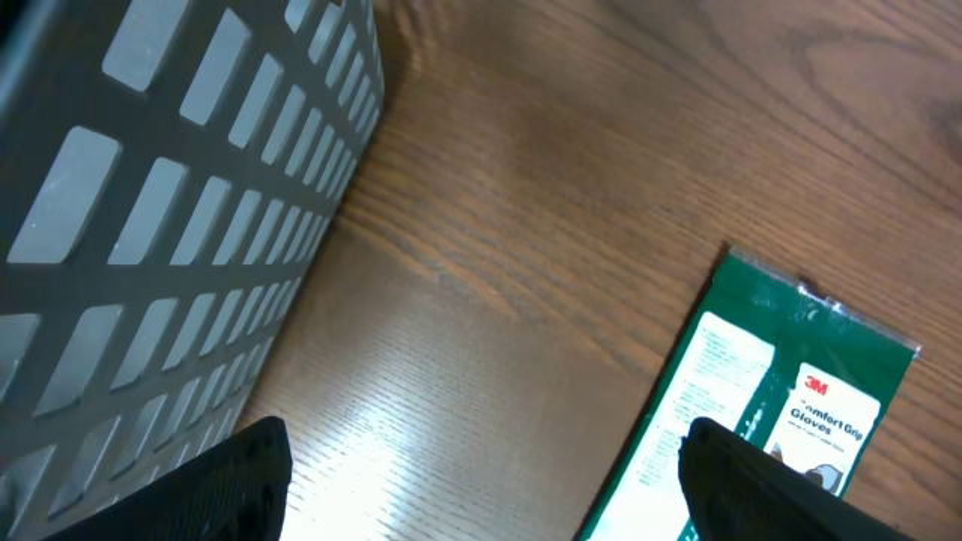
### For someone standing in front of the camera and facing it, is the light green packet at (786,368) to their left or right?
left

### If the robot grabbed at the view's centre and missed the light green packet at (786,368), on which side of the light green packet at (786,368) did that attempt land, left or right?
left

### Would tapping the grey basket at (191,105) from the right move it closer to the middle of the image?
no

